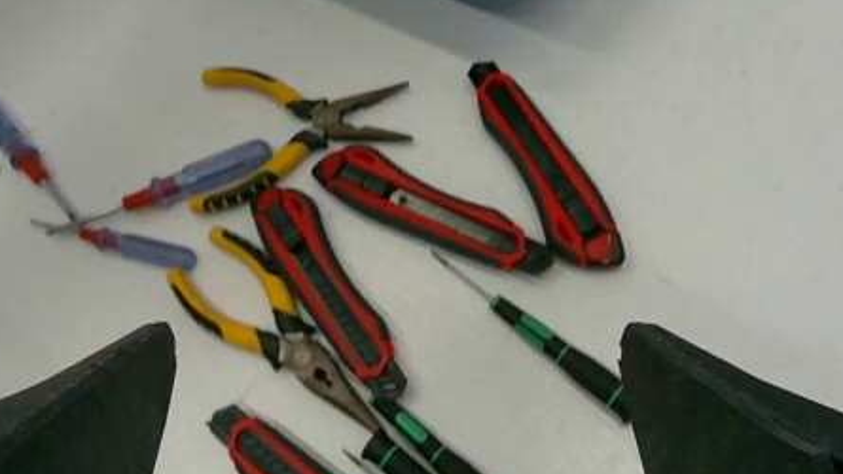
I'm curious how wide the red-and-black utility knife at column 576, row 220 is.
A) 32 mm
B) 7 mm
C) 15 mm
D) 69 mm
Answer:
A)
